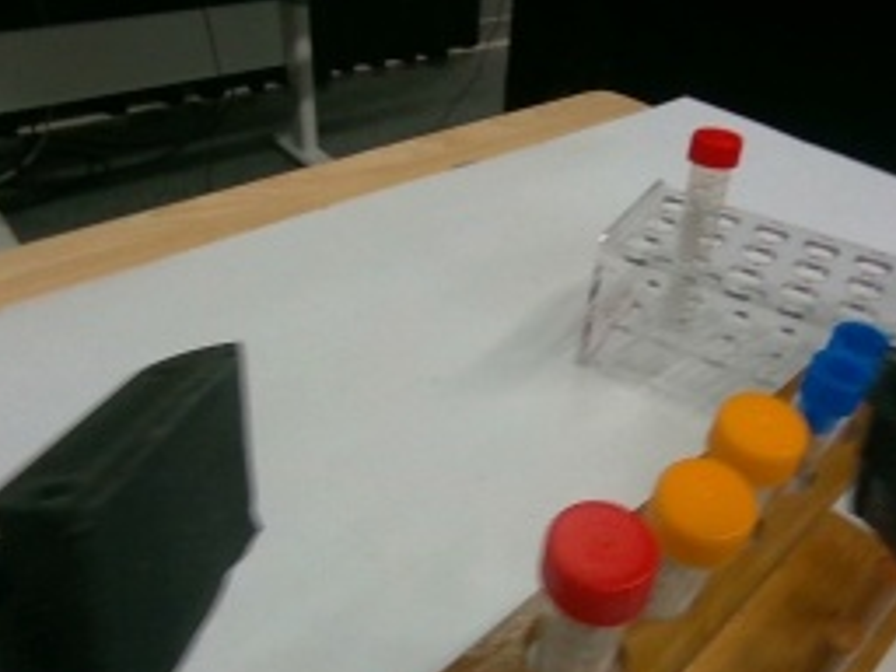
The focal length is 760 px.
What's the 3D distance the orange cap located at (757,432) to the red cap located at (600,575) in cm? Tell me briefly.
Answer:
Roughly 6 cm in a straight line.
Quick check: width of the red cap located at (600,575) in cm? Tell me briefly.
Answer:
Roughly 2 cm.
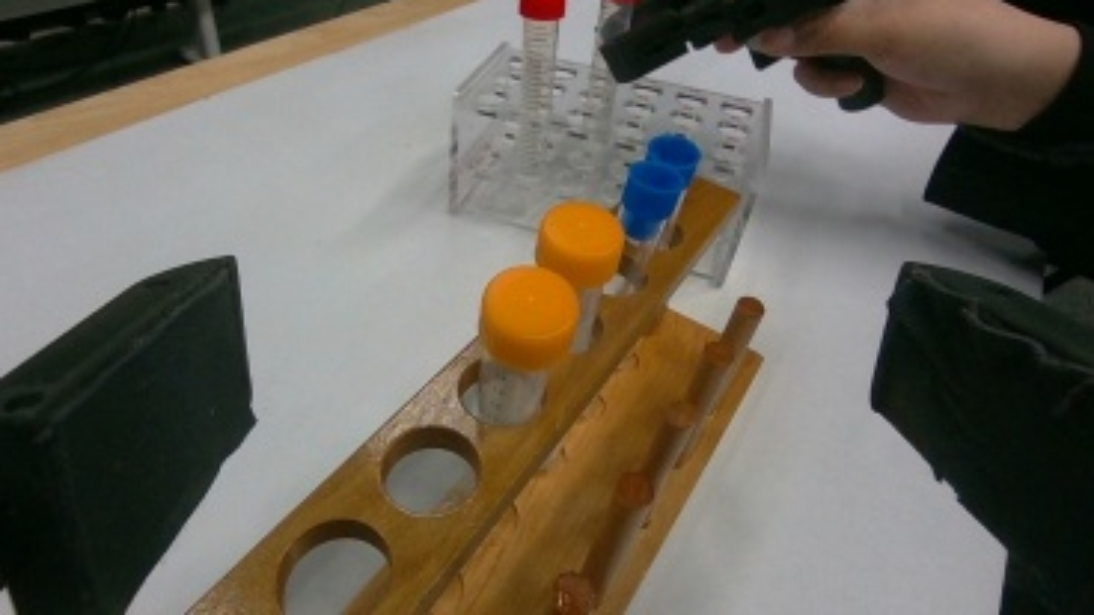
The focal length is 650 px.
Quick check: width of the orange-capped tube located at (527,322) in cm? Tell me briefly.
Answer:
Roughly 2 cm.
